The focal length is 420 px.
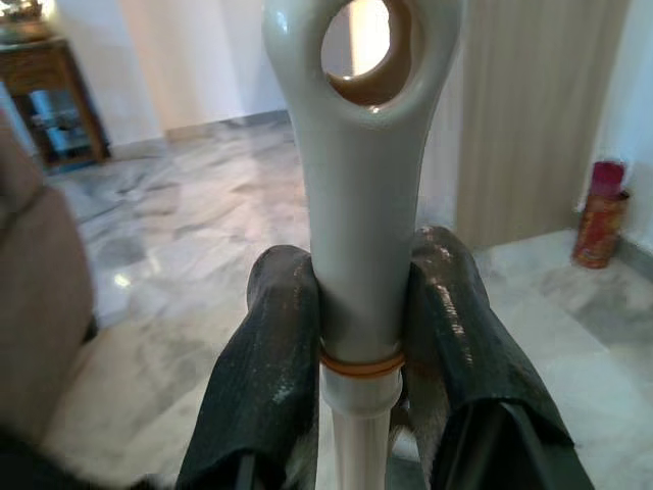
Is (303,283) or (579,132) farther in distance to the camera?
(579,132)

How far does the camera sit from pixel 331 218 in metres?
0.073

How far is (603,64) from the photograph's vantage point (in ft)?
3.523

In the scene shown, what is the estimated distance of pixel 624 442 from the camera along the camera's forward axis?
0.823 m

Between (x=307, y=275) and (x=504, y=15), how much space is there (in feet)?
3.626

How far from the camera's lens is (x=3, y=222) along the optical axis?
83.5cm

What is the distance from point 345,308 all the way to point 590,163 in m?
1.393

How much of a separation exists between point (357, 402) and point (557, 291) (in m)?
1.180

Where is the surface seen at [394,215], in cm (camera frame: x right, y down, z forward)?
(1.1, -0.5, 7.3)

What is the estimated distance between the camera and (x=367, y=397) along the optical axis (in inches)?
3.97

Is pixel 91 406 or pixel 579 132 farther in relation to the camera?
pixel 579 132

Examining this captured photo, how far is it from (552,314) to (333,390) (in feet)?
3.622

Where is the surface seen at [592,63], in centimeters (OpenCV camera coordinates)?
(67.2, -46.2, 106.6)

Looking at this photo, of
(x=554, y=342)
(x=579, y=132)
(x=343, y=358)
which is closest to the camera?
(x=343, y=358)

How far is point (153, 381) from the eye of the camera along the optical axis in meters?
1.001

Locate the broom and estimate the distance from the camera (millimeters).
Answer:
[359, 185], 68 millimeters

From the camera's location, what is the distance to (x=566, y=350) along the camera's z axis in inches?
37.36

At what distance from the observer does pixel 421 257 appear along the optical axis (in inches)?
3.40
